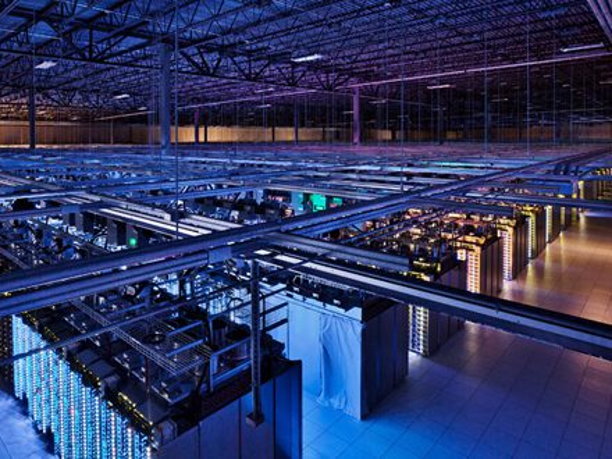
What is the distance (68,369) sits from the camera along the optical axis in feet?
15.4

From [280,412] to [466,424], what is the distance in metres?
3.25

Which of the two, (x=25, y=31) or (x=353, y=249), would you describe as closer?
(x=353, y=249)

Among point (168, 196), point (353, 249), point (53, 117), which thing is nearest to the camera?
point (353, 249)

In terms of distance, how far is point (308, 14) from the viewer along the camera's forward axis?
11.5 metres

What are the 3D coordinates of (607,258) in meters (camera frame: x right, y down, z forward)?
(8.74, 0.83, 14.78)

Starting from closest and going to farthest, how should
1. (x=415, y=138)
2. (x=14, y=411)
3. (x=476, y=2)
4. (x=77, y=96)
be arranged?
(x=14, y=411) < (x=476, y=2) < (x=77, y=96) < (x=415, y=138)

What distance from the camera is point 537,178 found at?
5125 millimetres

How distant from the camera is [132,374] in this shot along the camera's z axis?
13.8 feet

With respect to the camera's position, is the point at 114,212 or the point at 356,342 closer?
the point at 114,212

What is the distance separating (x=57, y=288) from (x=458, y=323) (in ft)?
29.0

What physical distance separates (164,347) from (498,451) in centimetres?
432

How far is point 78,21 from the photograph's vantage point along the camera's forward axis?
10448 millimetres

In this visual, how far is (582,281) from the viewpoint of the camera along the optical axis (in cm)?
1226

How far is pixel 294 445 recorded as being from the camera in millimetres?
4501

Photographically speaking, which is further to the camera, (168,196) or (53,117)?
(53,117)

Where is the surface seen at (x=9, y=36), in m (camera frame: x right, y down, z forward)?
(-7.26, -4.71, 11.56)

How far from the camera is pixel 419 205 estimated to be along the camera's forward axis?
3.51 meters

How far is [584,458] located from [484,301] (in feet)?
17.4

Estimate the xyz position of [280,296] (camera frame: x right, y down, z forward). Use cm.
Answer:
(-41, 107, 772)

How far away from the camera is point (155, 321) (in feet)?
14.0

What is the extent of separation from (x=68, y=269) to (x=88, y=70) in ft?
63.9

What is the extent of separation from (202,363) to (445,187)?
246 cm
